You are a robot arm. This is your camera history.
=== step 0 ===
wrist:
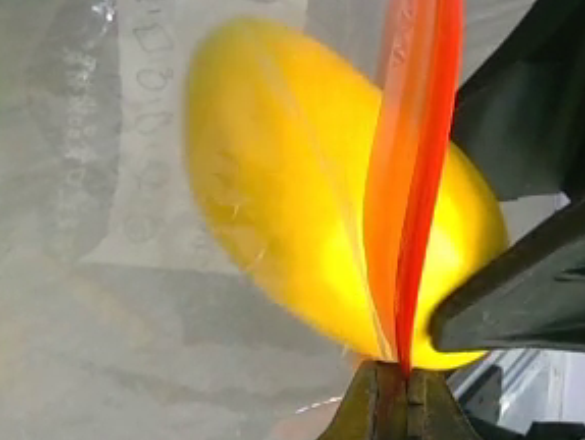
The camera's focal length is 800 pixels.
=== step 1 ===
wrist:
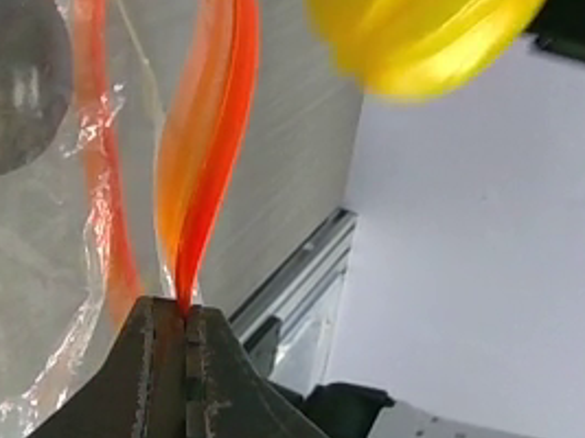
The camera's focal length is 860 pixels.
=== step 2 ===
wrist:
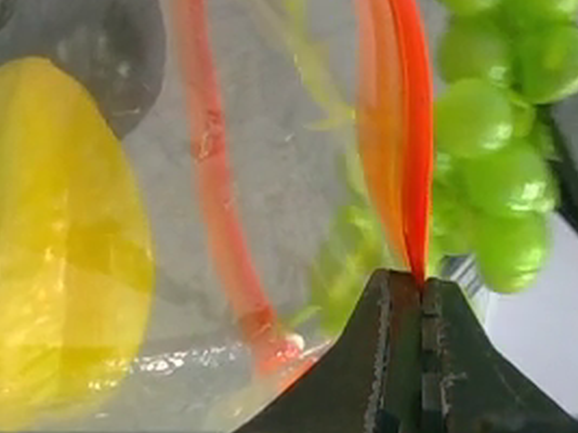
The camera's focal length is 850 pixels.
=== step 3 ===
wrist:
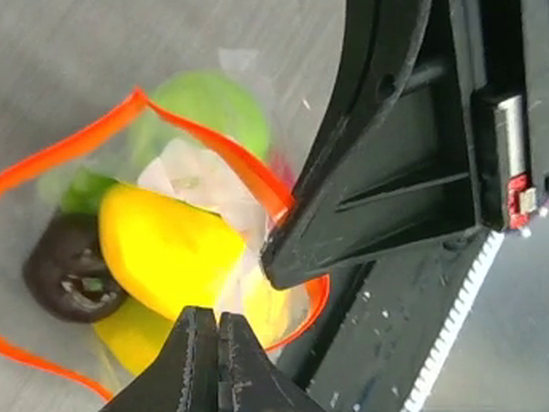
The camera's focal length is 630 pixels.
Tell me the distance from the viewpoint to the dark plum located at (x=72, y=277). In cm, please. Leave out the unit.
36.3
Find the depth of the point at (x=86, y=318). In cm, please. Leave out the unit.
37.6
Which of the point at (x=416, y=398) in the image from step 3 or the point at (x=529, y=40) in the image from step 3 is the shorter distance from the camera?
point at (x=529, y=40) in the image from step 3
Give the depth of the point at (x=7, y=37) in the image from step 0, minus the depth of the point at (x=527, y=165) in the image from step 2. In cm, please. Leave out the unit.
11.9
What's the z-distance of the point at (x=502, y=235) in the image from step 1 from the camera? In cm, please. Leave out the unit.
91.5
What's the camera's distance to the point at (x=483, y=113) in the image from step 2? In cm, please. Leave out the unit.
19.6
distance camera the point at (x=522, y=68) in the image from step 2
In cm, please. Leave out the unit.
19.8
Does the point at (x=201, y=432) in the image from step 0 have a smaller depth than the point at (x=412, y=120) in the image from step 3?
No.
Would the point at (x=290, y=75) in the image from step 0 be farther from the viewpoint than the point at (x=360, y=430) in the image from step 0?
Yes.
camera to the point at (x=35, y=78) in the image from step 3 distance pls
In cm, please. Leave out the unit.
39.6
